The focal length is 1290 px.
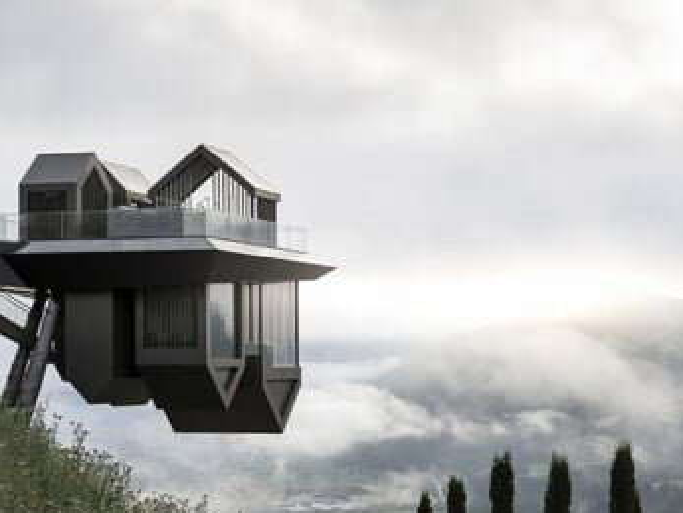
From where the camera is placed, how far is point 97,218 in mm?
31961

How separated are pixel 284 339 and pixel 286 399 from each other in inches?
64.5

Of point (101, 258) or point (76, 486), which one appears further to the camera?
point (101, 258)

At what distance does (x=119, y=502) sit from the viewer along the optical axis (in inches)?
705

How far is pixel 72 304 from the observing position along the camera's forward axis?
1277 inches

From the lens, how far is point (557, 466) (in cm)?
3035

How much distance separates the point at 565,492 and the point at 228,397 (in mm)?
8805

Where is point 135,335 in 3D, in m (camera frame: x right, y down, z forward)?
(-4.98, 1.91, 32.67)

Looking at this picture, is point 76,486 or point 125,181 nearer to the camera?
point 76,486

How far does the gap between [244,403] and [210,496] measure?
16082mm

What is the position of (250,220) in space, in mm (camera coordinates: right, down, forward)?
(-2250, -912, 32932)

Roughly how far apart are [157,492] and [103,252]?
44.0ft

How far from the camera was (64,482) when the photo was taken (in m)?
17.3

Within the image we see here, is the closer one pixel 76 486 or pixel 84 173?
pixel 76 486

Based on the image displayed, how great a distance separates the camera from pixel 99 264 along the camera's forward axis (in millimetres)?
31734

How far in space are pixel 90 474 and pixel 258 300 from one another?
1593 centimetres

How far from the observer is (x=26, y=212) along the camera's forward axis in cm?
3275

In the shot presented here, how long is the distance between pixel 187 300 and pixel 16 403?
4.95 meters

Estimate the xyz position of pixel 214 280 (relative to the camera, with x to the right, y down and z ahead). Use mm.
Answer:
(-2982, 547, 31540)

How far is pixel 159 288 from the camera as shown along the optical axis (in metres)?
32.2

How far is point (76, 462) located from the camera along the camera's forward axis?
1899 centimetres
